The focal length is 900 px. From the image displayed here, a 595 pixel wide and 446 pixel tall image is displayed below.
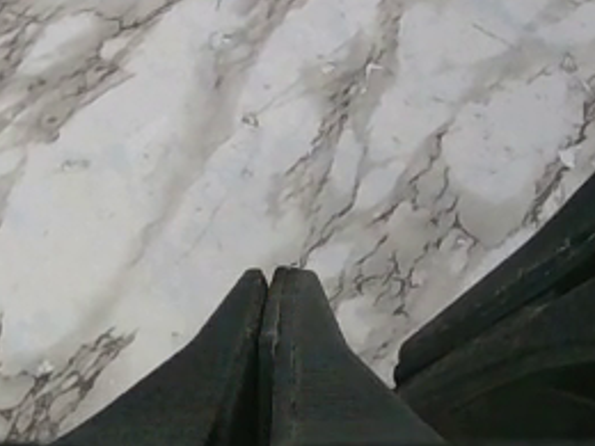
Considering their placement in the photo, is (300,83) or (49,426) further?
(300,83)

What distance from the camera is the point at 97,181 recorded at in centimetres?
38.8

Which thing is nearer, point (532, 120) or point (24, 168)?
point (532, 120)

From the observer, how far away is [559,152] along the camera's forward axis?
360 millimetres

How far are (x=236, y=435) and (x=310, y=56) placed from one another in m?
0.33

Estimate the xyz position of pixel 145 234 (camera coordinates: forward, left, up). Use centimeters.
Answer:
(37.5, 6.3, -0.4)

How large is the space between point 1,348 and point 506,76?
0.24 m

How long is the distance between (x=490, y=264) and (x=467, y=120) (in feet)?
0.21

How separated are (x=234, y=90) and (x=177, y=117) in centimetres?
2.8

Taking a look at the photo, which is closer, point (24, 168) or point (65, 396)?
point (65, 396)

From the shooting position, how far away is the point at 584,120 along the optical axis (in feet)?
1.19

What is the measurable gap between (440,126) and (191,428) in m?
0.30

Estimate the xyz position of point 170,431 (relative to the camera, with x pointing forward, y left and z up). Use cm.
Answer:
(8.2, 1.1, -1.9)

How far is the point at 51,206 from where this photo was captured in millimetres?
387

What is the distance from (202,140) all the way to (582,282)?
28.1 centimetres

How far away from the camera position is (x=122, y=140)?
0.39 m

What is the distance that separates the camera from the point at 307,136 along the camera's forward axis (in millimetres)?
380

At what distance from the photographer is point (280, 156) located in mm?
378

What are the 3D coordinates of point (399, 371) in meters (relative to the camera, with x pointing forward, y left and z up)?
(0.154, -0.017, -0.025)

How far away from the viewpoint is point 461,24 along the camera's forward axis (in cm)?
38.8

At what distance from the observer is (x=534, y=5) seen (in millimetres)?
385
